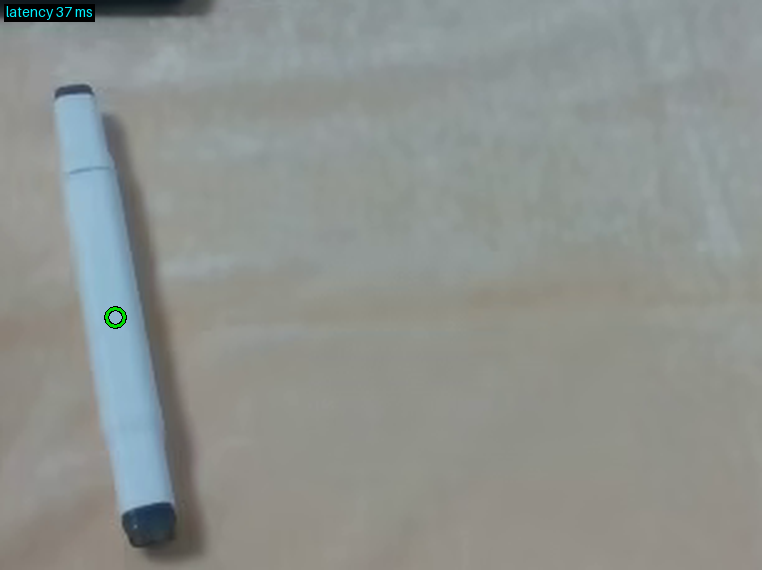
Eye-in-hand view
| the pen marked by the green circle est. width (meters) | 0.017 |
